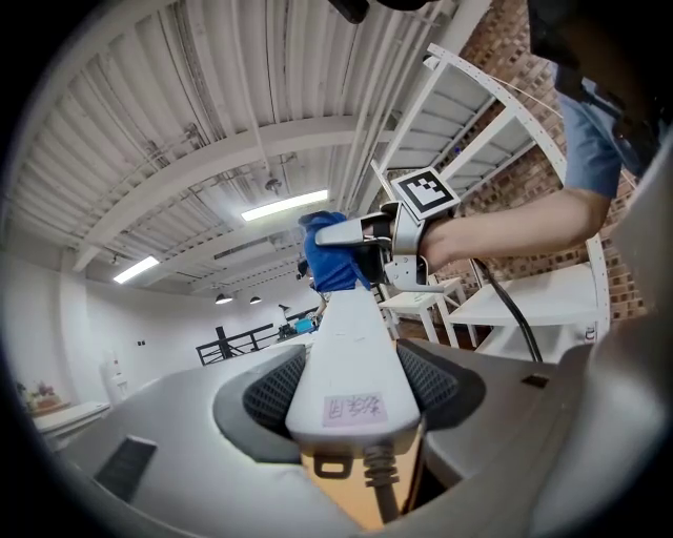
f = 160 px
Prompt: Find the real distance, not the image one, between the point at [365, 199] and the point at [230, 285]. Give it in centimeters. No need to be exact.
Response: 467

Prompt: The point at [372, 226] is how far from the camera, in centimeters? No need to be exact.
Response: 19

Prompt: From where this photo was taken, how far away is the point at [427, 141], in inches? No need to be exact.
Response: 35

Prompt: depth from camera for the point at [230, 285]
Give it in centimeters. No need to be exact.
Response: 437

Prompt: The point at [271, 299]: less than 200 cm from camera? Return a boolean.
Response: False

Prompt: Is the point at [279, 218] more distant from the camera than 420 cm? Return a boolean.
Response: False

